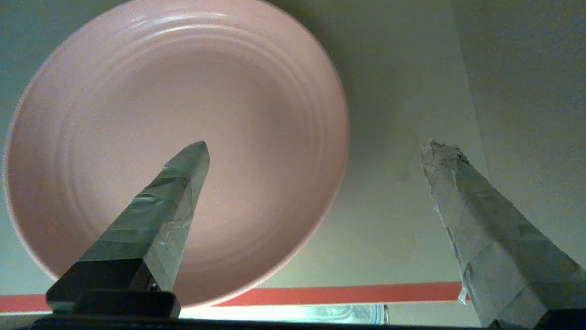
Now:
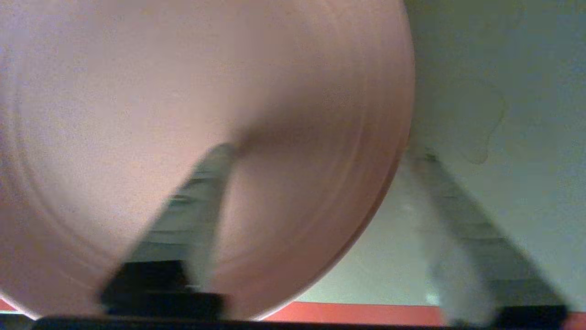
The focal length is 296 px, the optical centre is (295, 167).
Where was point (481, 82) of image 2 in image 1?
[402, 127]
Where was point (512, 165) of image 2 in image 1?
[427, 182]
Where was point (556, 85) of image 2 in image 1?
[450, 128]
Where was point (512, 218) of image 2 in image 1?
[431, 219]
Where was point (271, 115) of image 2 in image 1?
[257, 153]
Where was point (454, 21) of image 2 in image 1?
[380, 88]
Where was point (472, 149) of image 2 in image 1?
[399, 172]
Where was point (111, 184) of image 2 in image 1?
hidden
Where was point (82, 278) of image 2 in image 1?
hidden
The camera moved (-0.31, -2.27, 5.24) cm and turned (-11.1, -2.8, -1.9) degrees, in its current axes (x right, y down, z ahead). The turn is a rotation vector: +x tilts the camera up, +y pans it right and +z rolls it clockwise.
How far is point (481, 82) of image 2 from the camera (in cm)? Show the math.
Same point in image 1: (402, 127)
Lens distortion: small
Corrected for the turn = (402, 127) rotated by (11.1, 2.8, 1.9) degrees = (426, 69)
Parallax in x = 426 - 481 = -55 px
Pixels from centre = 426 - 295 = 131 px
Depth = (focal length · move right - pixels from centre · move ahead) / parallax = (296 · (-0.31) - 131 · 5.24) / (-55) = (-91.76 - 686.44) / (-55) = -778.2 / (-55) = 14.1 cm
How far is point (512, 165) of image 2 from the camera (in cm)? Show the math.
Same point in image 1: (427, 182)
Lens distortion: small
Corrected for the turn = (427, 182) rotated by (11.1, 2.8, 1.9) degrees = (446, 129)
Parallax in x = 446 - 512 = -66 px
Pixels from centre = 446 - 295 = 151 px
Depth = (focal length · move right - pixels from centre · move ahead) / parallax = (296 · (-0.31) - 151 · 5.24) / (-66) = (-91.76 - 791.24) / (-66) = -883 / (-66) = 13.4 cm
